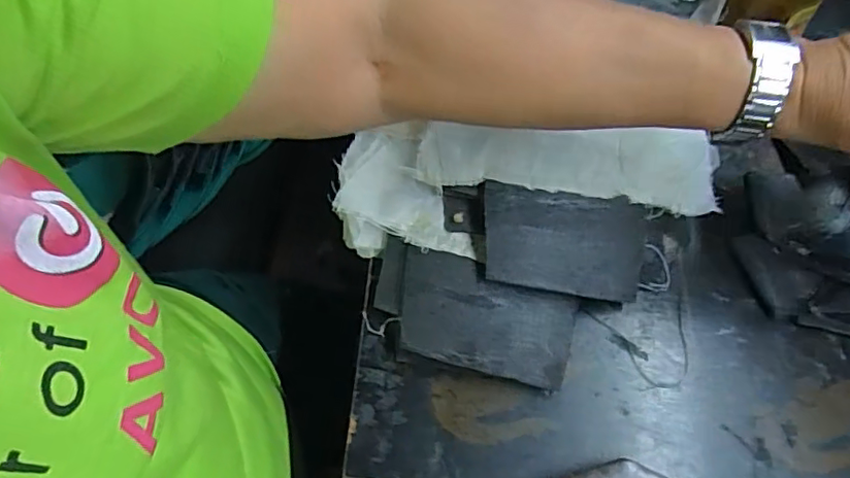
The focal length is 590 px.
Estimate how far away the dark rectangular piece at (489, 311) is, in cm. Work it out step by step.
Edges: (401, 294), (571, 341)
Actual span: about 10.8 cm
Apparent span = sqrt((571 - 401)^2 + (341 - 294)^2) = 176 px
Distance = focal length * actual span / apparent span = 590 * 10.8 / 176 = 36.2 cm
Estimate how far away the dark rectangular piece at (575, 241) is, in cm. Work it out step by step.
Edges: (484, 229), (644, 249)
Actual span: about 9.9 cm
Apparent span = sqrt((644 - 484)^2 + (249 - 229)^2) = 161 px
Distance = focal length * actual span / apparent span = 590 * 9.9 / 161 = 36.3 cm
